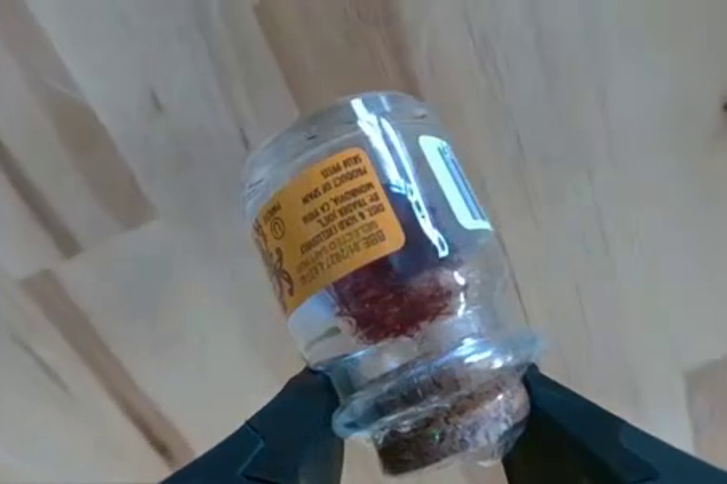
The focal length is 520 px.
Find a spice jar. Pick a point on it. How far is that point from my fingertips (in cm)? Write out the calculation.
Where the fingertips would meet: pixel (421, 379), depth ≈ 10.9 cm
Spice jar: pixel (378, 242), depth ≈ 8.4 cm
Ahead = object depth - fingertip depth = 8.4 - 10.9 = -2.5 cm
Right of the fingertips ≈ -0.9 cm
Down from the fingertips ≈ -2.6 cm
Total distance = sqrt(ahead^2 + right^2 + down^2) = sqrt((-2.5)^2 + (-0.9)^2 + (-2.6)^2) = 3.7 cm
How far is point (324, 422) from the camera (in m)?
0.078
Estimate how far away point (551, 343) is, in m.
0.171
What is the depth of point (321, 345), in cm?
8.9
